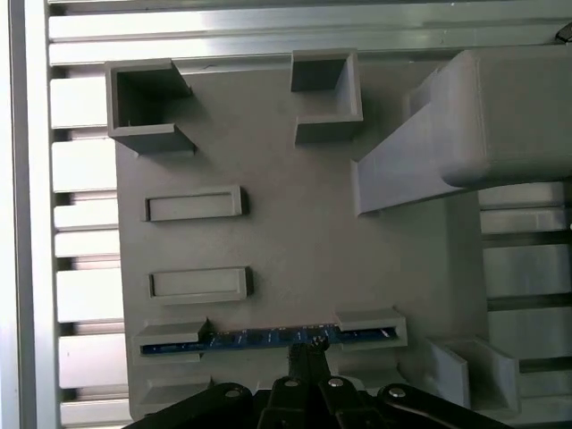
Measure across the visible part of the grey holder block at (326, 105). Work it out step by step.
Real size ≈ 4.8 cm
Edges: (322, 50), (329, 141)
Size in the image = sqrt((329 - 322)^2 + (141 - 50)^2) = 91 px
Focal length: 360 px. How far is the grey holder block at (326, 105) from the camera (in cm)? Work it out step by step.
Distance from the camera = focal length * real size / size in the image = 360 * 4.8 / 91 = 19.0 cm
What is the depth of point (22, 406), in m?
0.211
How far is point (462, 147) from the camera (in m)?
0.077
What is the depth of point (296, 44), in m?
0.221
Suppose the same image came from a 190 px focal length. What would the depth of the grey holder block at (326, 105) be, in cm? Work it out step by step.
Distance from the camera = focal length * real size / size in the image = 190 * 4.8 / 91 = 10.0 cm
